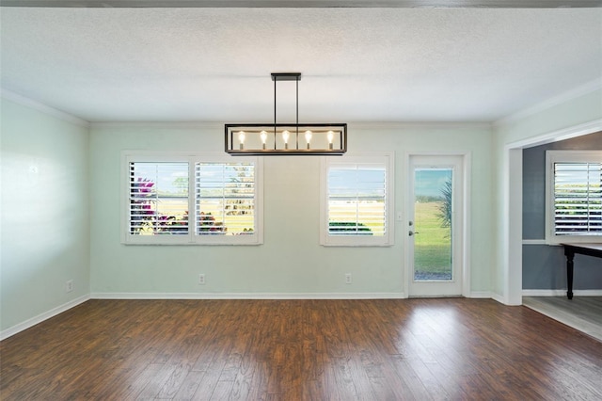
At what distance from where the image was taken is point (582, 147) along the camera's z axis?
516 centimetres

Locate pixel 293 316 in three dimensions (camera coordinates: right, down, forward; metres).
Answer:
(-0.09, 1.45, 4.27)

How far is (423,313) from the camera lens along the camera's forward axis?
4.39 metres

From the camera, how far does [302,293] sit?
16.6ft

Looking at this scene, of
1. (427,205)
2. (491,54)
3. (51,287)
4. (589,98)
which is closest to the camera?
(491,54)

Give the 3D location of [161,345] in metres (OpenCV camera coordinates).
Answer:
(-1.41, 1.47, 3.44)

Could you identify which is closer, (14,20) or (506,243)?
(14,20)

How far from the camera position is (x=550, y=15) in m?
2.10

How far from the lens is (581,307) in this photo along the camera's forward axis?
4.64m

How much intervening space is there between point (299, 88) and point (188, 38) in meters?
1.36

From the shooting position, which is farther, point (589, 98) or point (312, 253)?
point (312, 253)

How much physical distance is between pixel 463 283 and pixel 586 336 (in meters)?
1.63

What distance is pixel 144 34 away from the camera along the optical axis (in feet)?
7.79

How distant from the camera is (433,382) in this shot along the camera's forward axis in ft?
9.00

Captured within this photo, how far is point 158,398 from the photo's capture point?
8.29ft

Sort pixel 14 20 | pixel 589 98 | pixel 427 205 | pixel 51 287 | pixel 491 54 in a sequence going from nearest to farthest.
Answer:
pixel 14 20 → pixel 491 54 → pixel 589 98 → pixel 51 287 → pixel 427 205

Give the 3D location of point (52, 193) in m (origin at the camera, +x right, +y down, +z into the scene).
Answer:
(-3.18, -0.09, 4.36)

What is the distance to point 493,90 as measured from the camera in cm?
358

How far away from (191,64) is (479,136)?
4.25 meters

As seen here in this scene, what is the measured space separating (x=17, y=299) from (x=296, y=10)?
4.23 metres

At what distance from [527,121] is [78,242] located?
6.29m

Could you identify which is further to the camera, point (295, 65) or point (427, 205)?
point (427, 205)

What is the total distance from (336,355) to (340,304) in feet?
5.35
